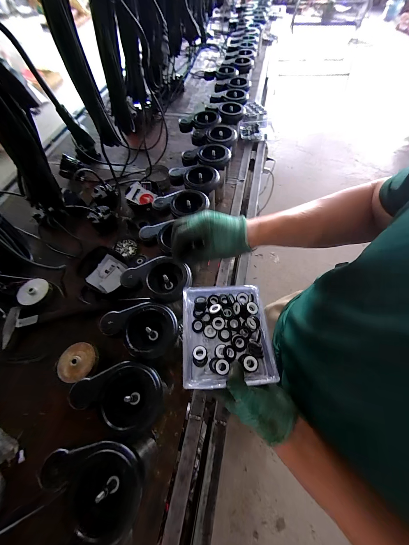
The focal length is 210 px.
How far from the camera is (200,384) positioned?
0.318 metres

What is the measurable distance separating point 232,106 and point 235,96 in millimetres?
124

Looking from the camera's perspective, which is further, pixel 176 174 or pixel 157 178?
pixel 157 178

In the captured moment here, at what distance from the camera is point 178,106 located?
4.018ft

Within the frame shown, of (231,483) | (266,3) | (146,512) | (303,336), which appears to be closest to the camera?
(303,336)

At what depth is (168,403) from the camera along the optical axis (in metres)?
0.539

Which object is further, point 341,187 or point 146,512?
point 341,187

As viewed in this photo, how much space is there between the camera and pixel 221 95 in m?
0.904

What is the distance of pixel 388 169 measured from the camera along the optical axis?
6.561 feet

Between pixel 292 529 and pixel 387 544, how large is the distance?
1.103 meters

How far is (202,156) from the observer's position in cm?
71.7

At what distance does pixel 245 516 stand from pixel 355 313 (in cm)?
133.7

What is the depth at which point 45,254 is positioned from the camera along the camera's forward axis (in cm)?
76.7

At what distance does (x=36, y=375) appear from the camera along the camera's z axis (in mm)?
611

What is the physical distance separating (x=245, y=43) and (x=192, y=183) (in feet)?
3.998

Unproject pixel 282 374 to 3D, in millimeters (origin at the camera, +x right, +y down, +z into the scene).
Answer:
(148, 194, 394)

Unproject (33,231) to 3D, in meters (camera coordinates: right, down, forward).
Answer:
(-0.658, -0.157, 0.802)

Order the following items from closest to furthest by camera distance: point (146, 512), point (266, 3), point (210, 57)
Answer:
1. point (146, 512)
2. point (210, 57)
3. point (266, 3)

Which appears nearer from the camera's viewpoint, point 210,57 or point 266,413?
point 266,413

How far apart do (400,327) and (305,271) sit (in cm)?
139.0

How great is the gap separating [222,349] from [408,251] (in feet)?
0.907

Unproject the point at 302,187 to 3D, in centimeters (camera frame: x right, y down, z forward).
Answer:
(98.3, -85.7, 208.9)

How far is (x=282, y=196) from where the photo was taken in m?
2.133
